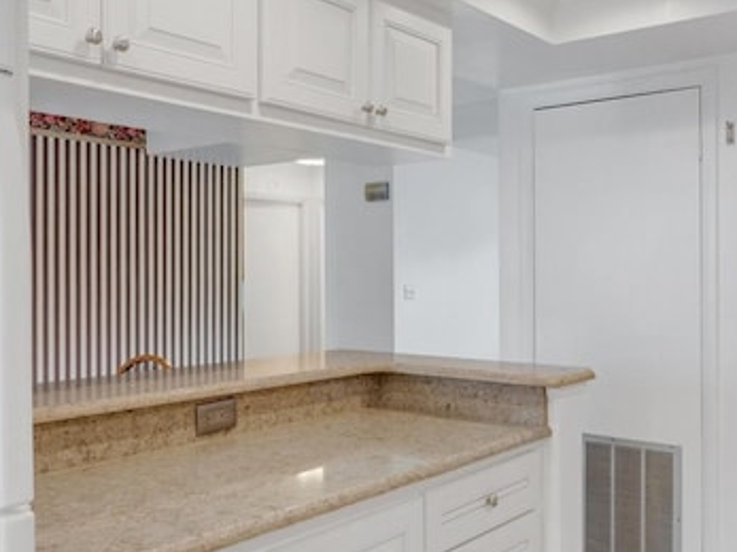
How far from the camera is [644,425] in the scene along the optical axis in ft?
10.6

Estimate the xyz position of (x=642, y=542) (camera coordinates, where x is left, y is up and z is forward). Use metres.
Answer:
(-1.11, -1.08, 3.23)

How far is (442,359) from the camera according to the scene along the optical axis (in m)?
2.81

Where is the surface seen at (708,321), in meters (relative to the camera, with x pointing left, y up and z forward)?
(-1.30, -0.17, 3.04)

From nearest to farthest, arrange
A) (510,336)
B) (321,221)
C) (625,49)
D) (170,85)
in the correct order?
1. (170,85)
2. (625,49)
3. (510,336)
4. (321,221)

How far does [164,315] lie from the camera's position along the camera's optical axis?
16.8 feet

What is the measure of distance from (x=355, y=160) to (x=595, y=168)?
1180mm

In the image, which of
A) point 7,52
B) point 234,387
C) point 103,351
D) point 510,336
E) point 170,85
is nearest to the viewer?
point 7,52

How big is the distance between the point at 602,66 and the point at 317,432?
1.87 metres

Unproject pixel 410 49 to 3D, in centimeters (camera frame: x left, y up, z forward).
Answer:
(-13, 67, 243)

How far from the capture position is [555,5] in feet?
9.40

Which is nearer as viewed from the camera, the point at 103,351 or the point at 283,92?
the point at 283,92

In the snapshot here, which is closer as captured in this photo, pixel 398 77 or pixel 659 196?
pixel 398 77

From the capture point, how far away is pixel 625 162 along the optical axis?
10.7ft

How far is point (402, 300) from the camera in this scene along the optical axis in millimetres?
5891

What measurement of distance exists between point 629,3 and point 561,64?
472 mm

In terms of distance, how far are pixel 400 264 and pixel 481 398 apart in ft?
11.4

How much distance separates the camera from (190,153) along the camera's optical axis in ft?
8.88

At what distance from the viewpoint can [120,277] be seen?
16.4 ft

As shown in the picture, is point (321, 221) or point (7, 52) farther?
point (321, 221)

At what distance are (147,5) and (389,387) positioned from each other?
1.43 meters

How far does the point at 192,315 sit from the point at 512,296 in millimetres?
2311

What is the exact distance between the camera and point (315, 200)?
587 centimetres
